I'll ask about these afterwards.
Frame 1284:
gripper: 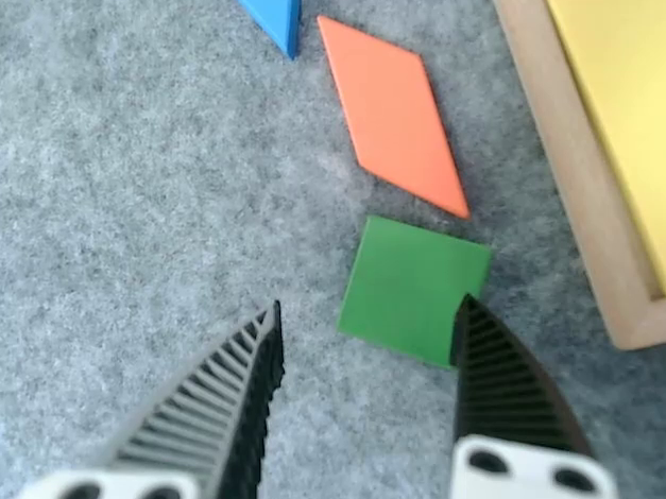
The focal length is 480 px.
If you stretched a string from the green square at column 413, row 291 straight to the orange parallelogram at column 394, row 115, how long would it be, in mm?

51 millimetres

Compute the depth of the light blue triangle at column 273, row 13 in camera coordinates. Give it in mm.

150 millimetres

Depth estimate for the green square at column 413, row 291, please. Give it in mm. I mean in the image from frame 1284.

134 millimetres

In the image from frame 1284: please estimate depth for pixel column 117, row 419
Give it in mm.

169 millimetres

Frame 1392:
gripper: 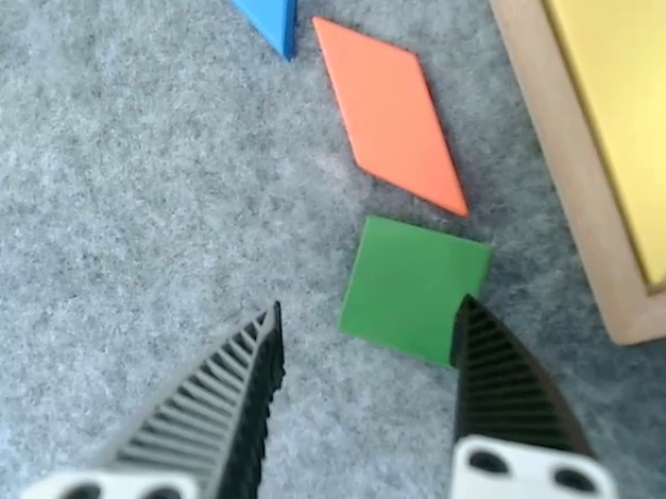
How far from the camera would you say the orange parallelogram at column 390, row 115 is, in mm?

138 millimetres

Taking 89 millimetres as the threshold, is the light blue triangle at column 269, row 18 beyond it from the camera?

yes

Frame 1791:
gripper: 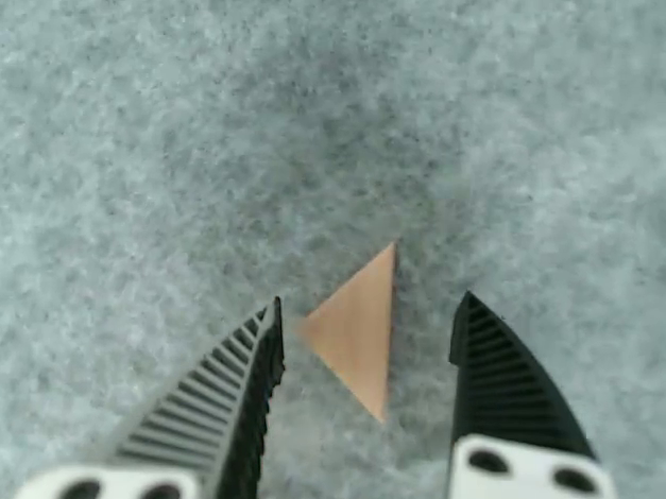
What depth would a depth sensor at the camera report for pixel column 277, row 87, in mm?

134 millimetres

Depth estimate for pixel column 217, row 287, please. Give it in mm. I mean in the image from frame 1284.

161 millimetres

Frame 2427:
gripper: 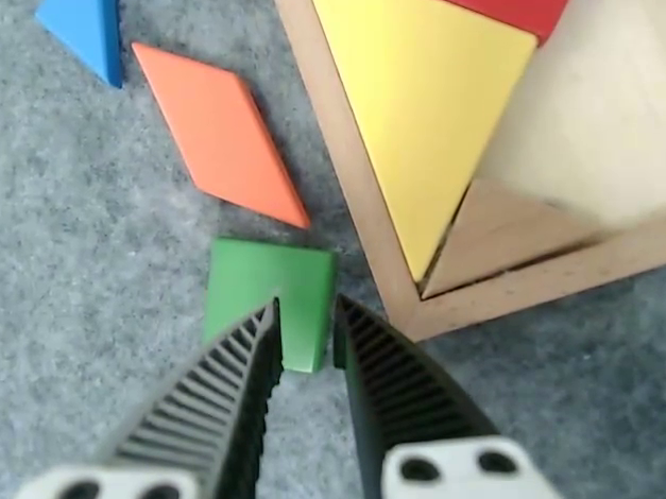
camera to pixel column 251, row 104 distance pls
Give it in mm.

136 millimetres

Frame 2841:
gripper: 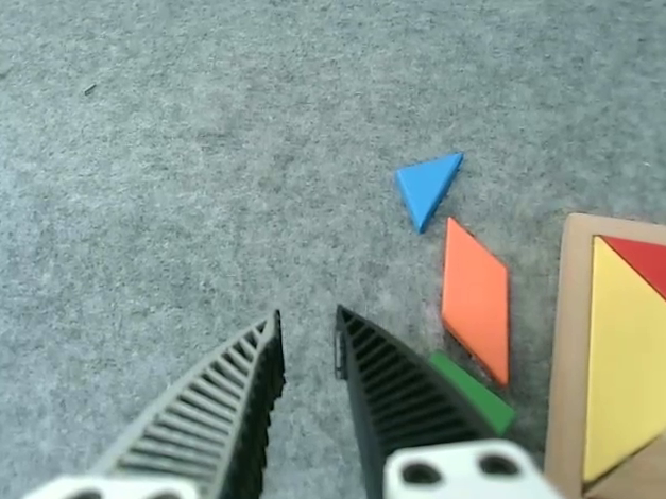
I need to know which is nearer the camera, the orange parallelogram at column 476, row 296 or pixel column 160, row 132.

the orange parallelogram at column 476, row 296

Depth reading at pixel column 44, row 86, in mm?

297 millimetres

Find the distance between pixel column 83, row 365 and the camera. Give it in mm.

209 millimetres

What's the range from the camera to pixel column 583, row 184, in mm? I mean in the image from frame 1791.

128 millimetres

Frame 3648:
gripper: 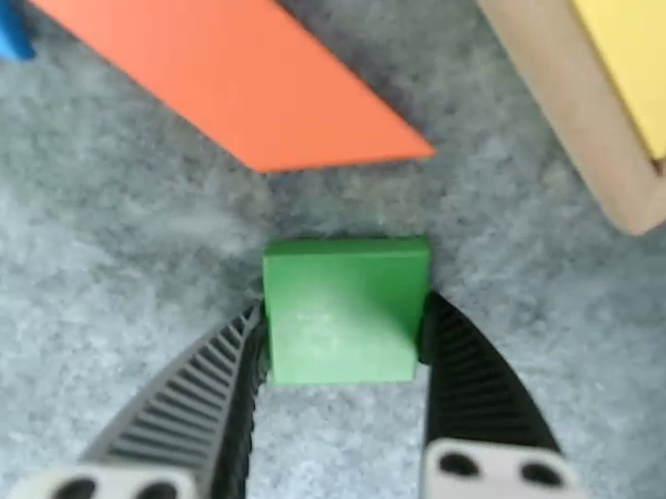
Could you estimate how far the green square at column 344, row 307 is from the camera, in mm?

109 millimetres

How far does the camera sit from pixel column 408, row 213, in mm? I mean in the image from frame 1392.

144 millimetres

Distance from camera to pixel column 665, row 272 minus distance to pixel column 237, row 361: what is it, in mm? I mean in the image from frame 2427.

27 millimetres

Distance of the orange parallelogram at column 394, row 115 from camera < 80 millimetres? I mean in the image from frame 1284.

no

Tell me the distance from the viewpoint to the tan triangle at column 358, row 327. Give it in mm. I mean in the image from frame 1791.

129 millimetres

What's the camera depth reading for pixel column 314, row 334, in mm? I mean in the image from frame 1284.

151 millimetres

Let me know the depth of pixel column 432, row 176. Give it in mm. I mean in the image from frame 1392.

134 millimetres

